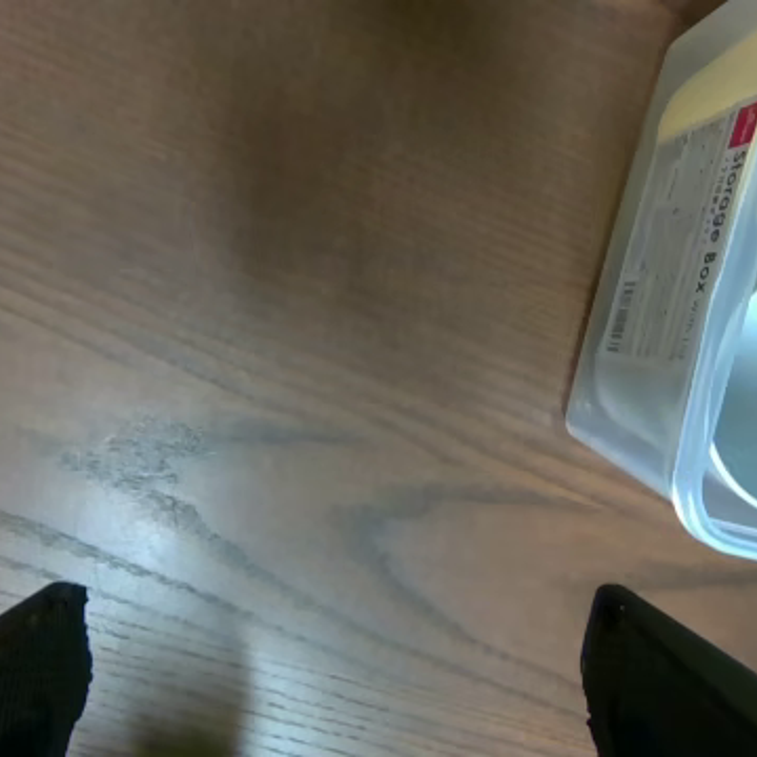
Figure out the distance from the fingertips to the printed label at pixel (x=680, y=242). 0.173 meters
